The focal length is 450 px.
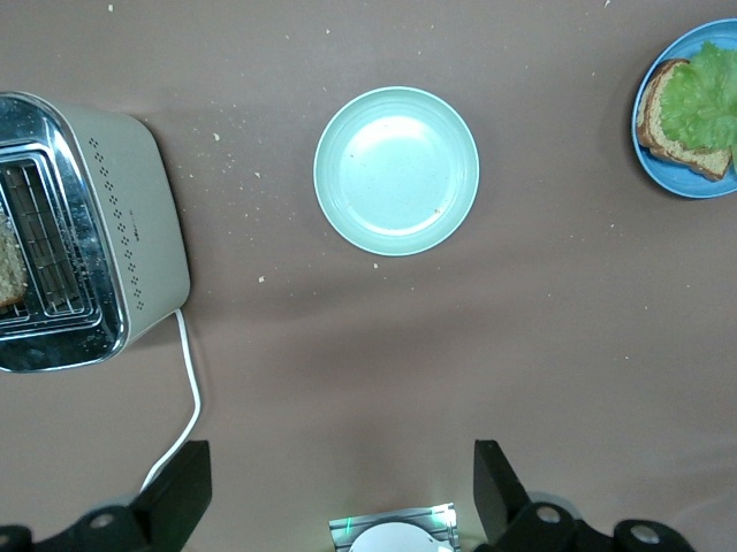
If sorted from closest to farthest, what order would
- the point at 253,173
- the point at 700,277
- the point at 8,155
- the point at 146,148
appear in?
1. the point at 8,155
2. the point at 146,148
3. the point at 253,173
4. the point at 700,277

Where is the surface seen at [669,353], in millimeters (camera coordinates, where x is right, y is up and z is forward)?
(418, -102, 621)

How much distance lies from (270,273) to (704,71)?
1.845 ft

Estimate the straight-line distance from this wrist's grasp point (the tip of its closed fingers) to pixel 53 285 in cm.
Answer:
36.9

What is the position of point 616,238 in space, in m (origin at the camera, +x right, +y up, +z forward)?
(0.320, 0.055, 0.580)

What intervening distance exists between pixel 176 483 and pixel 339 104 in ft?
1.610

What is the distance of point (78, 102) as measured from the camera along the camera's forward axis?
528 mm

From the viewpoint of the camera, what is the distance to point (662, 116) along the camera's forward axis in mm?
508

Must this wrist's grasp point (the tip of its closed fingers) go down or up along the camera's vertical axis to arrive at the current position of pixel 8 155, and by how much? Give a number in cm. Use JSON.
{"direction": "up", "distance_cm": 16.6}

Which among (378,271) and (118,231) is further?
(378,271)

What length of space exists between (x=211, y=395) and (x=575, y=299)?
51.9 cm

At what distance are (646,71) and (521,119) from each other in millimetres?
158

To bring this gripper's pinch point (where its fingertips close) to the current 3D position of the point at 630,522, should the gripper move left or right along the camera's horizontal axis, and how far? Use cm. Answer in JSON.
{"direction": "right", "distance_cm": 6.8}

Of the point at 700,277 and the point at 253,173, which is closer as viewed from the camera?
the point at 253,173

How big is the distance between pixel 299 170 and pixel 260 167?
4.8 centimetres

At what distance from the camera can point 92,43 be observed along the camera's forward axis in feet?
1.682

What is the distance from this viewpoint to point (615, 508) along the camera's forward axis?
684mm

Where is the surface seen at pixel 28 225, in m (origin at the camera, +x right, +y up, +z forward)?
(-0.301, 0.048, 0.387)

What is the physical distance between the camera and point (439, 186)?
1.818 ft

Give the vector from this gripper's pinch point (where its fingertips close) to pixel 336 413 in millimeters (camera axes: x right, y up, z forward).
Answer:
(-40, -127, 472)

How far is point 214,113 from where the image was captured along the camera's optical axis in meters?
0.534

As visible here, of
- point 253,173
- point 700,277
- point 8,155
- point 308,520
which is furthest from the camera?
point 308,520

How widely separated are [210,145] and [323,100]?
0.148 m

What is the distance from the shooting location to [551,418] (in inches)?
25.32

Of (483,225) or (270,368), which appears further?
(270,368)

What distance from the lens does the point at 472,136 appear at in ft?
1.790

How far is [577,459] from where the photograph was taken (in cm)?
66.1
